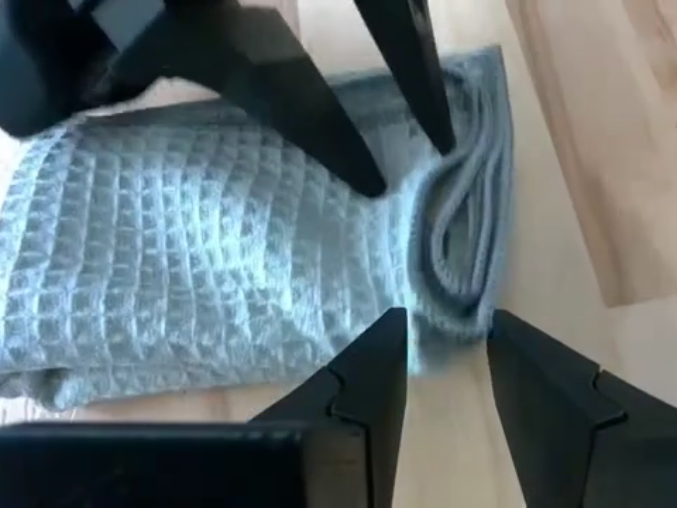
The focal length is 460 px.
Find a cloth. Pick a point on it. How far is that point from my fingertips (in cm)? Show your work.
Where the fingertips would meet: at (450, 338), depth ~ 11.0 cm
Cloth: at (193, 265), depth ~ 14.5 cm
Forward = object depth - fingertip depth = 14.5 - 11.0 = 3.5 cm
Right of the fingertips ~ -7.8 cm
Down from the fingertips ~ -1.7 cm
Distance = sqrt(forward**2 + right**2 + down**2) = sqrt(3.5**2 + (-7.8)**2 + (-1.7)**2) = 8.7 cm
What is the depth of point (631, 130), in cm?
17.5
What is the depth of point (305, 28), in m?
0.212
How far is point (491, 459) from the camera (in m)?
0.137
